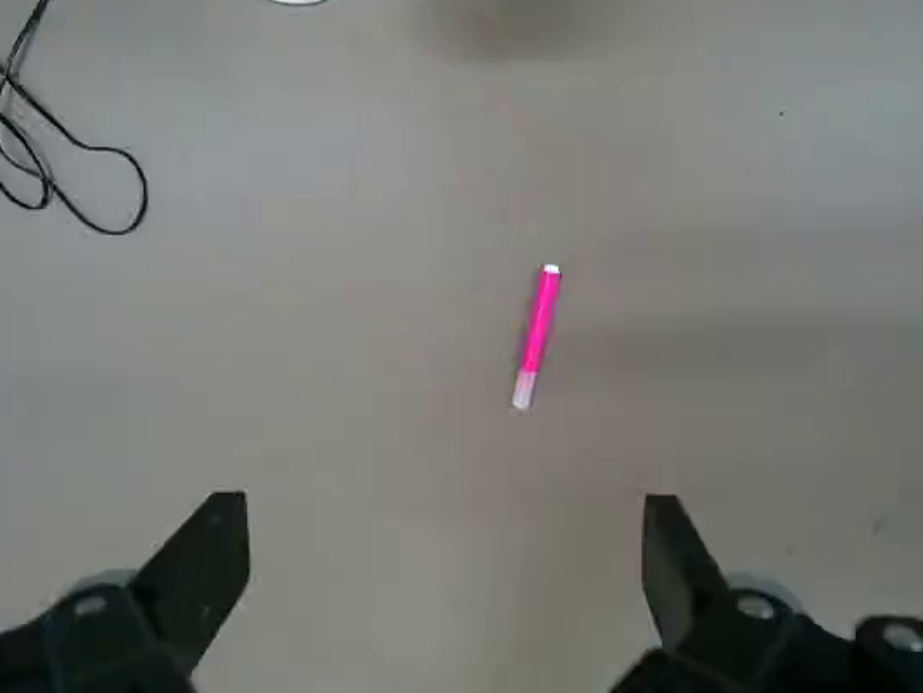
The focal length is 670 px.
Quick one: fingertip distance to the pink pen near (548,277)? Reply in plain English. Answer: Straight-line range from the fingertips to the pink pen near (548,277): 438 mm.
